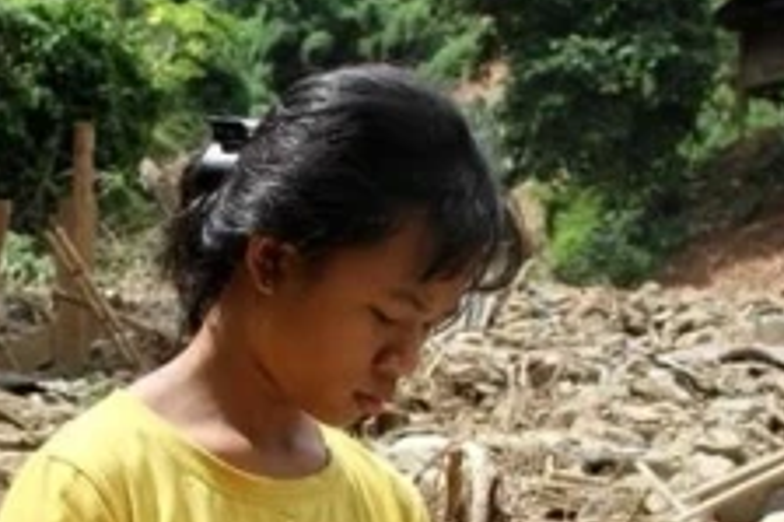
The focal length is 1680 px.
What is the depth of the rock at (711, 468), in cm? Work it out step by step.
Opposite edges: (680, 481), (737, 464)
Physical span ≈ 26.5 cm
Span in the image = √((737 - 680)² + (481 - 464)²) = 59 px
Depth = focal length · physical span / span in the image = 1680 · 26.5 / 59 = 754.6 cm
